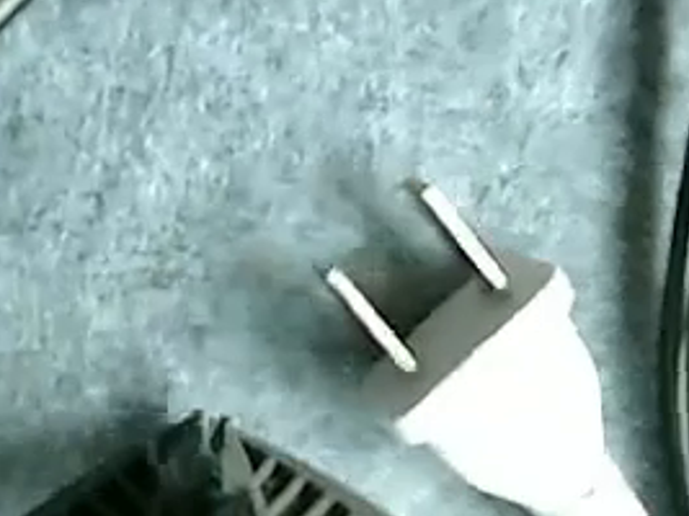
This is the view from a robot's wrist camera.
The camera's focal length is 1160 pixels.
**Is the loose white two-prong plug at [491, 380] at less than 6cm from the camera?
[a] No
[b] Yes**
[a] No

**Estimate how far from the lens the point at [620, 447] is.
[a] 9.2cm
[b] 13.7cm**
[b] 13.7cm

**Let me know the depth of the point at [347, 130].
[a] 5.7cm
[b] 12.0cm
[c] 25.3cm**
[b] 12.0cm

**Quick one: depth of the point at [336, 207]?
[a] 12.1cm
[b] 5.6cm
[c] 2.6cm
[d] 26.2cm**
[a] 12.1cm

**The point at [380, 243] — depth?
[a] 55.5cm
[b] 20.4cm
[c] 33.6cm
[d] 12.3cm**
[d] 12.3cm

